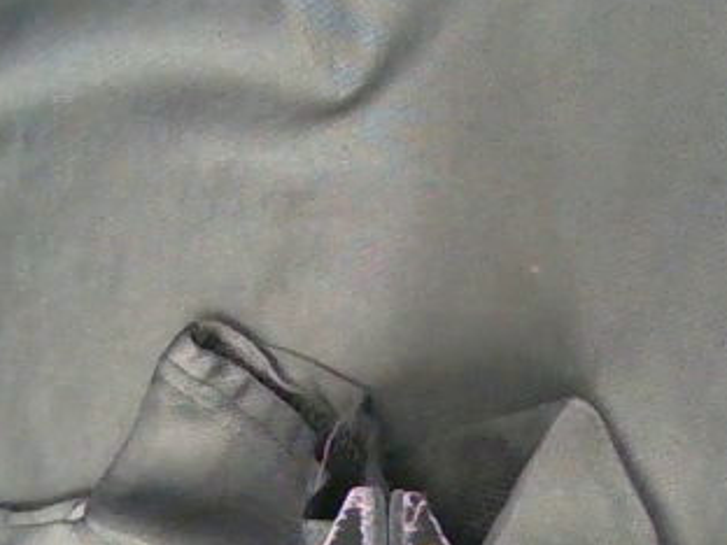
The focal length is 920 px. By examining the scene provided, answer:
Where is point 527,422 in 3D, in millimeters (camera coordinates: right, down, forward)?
(41, 37, 222)

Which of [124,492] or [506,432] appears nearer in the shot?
[506,432]

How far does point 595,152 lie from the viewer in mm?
206

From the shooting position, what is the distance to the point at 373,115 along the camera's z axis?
0.725ft

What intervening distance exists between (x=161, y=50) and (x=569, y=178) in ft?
0.344

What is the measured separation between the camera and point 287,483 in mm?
251

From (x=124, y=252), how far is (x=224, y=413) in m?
0.051

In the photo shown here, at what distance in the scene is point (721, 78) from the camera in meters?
0.195

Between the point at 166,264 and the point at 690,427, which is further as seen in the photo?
the point at 166,264

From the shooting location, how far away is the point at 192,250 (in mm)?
245

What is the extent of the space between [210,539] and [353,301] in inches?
3.45

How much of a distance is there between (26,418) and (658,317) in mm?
185

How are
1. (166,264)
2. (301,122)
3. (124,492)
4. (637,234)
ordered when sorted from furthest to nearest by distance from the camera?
1. (124,492)
2. (166,264)
3. (301,122)
4. (637,234)

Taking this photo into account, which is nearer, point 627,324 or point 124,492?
point 627,324

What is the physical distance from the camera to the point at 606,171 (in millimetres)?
206

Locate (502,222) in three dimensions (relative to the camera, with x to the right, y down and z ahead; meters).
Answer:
(0.033, -0.011, 0.216)

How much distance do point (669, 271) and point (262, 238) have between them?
0.100 meters

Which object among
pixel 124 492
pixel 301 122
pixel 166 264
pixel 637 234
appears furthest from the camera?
pixel 124 492

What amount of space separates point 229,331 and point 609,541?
11.2 centimetres

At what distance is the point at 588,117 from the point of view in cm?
20.6

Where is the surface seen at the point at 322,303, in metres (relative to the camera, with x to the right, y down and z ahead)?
(-0.010, 0.008, 0.236)

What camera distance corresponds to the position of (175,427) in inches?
10.19

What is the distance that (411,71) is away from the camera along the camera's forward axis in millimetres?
216
